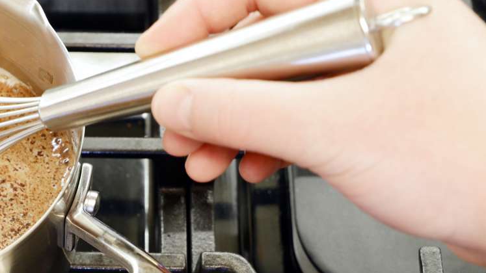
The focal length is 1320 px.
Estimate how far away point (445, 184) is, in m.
0.401
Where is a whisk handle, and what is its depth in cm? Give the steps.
Pixel: (230, 56)
Opposite edges: (40, 112), (427, 9)
Apparent size = sqrt((427 - 40)**2 + (112 - 9)**2) = 400 px
Actual size ~ 12.1 cm
Depth = focal length * actual size / apparent size = 1320 * 12.1 / 400 = 39.9 cm
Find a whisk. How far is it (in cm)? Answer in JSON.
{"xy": [69, 104], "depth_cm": 42.5}
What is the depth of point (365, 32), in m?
0.385
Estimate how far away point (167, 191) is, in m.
0.495
